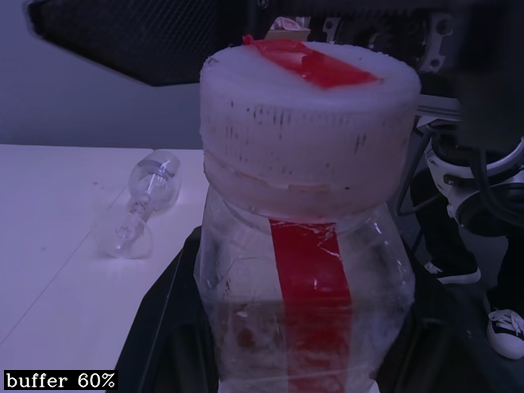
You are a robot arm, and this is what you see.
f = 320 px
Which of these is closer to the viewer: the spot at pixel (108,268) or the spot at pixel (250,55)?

The spot at pixel (250,55) is the nearer one.

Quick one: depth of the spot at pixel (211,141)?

The depth is 2.4 inches.

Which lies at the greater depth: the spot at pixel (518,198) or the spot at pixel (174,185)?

I think the spot at pixel (174,185).

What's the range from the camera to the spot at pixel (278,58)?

Close to 2.5 inches.

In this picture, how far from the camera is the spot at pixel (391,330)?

It's about 2.4 inches away.

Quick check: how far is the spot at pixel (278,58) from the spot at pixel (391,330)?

About 2.3 inches, straight-line.

